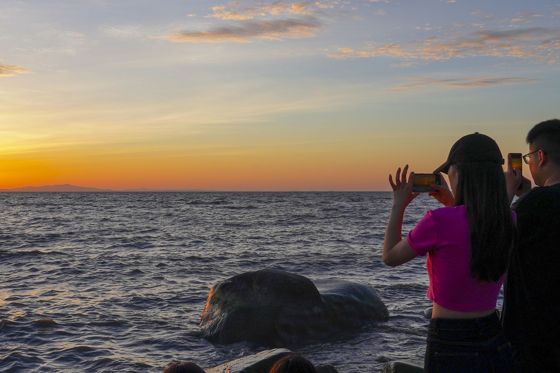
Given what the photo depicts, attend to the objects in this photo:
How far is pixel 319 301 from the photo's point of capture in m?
11.3

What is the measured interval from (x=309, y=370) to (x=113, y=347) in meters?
8.49

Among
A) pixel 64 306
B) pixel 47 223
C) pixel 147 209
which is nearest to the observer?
pixel 64 306

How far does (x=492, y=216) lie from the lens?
2.61 metres

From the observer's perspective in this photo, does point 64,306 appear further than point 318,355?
Yes

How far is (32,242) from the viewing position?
29.9 metres

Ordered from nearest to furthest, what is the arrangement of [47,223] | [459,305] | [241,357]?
[459,305], [241,357], [47,223]

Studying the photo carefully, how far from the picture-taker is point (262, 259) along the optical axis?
74.5 ft

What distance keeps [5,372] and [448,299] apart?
345 inches

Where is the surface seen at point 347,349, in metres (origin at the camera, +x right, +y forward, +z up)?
(1.26, 10.26, -3.08)

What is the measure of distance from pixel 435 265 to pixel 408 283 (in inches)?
588

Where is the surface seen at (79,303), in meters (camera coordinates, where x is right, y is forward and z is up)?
(-5.43, 14.21, -3.18)

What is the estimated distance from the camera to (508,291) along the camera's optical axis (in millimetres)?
3095

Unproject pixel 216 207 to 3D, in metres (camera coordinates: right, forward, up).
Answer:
(-8.86, 73.23, -3.02)

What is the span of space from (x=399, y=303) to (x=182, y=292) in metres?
6.13

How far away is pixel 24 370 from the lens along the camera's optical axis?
29.6 ft

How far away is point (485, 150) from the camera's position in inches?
107

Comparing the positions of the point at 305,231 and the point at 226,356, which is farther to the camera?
the point at 305,231

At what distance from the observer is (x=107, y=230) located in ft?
123

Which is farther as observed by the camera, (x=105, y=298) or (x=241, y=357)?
(x=105, y=298)

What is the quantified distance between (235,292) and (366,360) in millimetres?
3040

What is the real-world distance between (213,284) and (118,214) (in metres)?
45.9

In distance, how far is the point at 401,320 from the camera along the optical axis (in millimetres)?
12361
